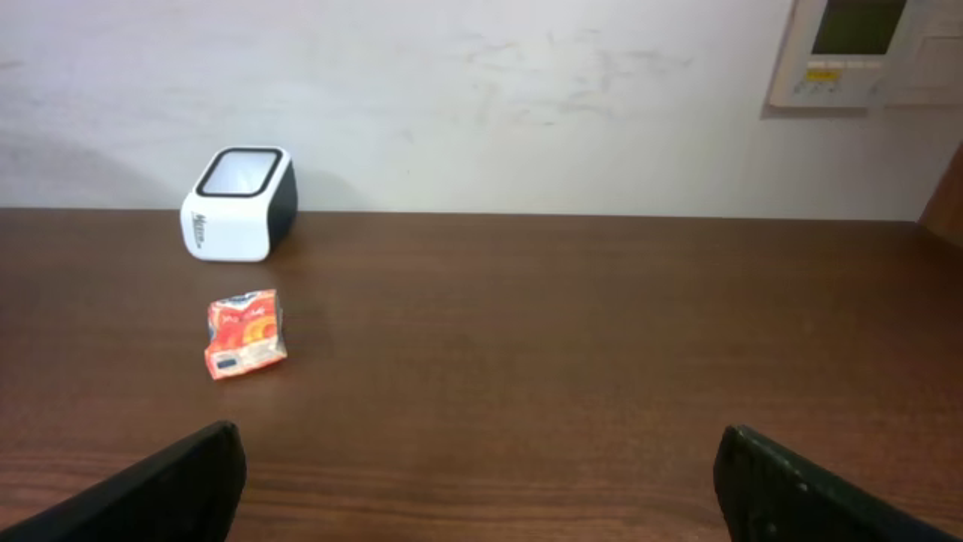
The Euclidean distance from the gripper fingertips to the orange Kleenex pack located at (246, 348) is 0.306 meters.
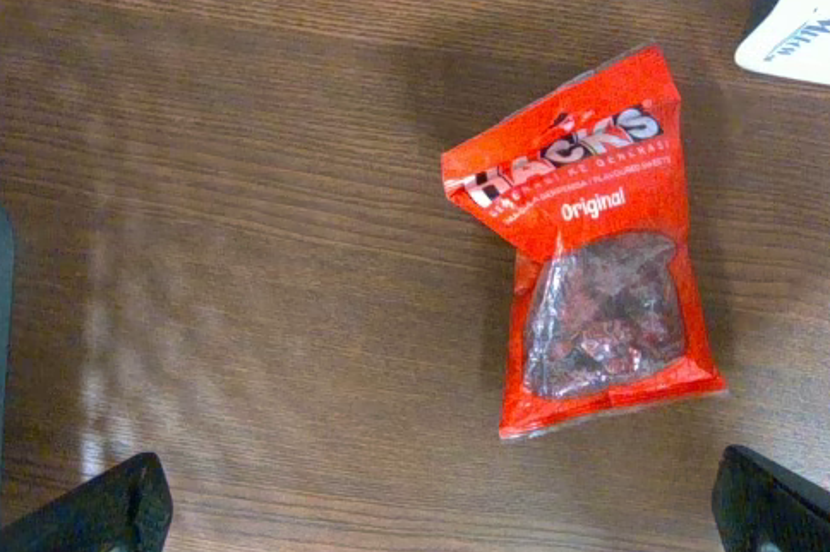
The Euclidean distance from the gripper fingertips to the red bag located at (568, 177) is 0.155 meters.
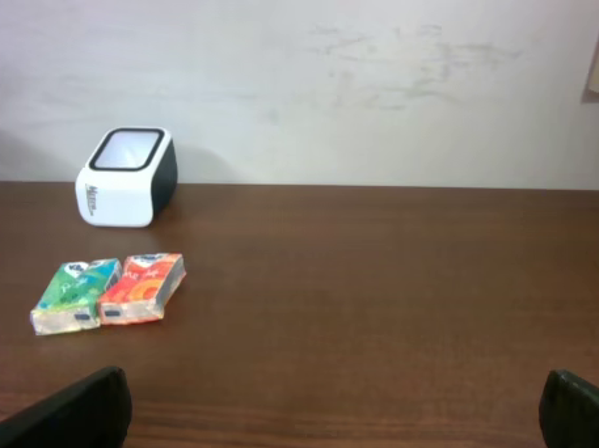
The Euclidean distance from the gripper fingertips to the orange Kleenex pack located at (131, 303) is 0.304 meters.
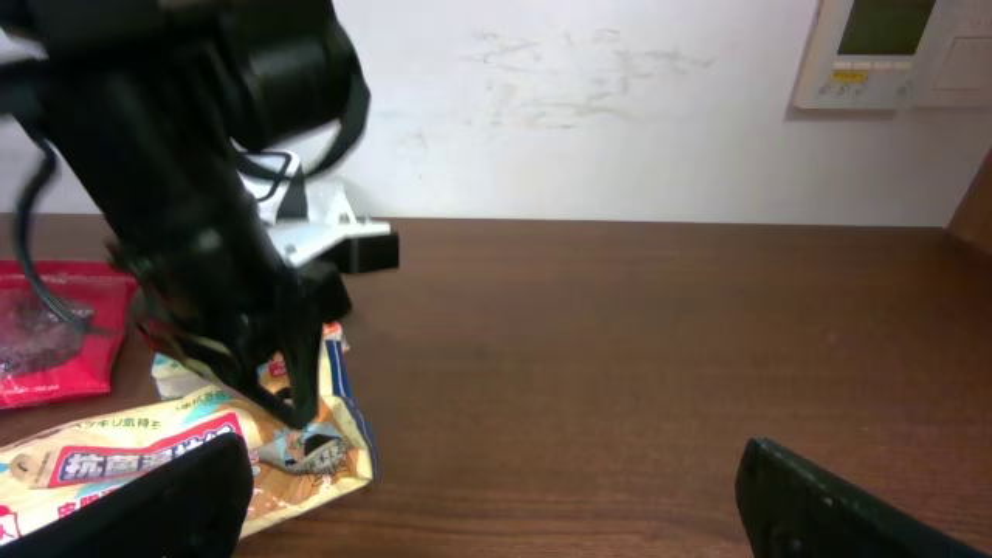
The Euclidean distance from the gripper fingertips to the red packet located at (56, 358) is 0.400 meters.
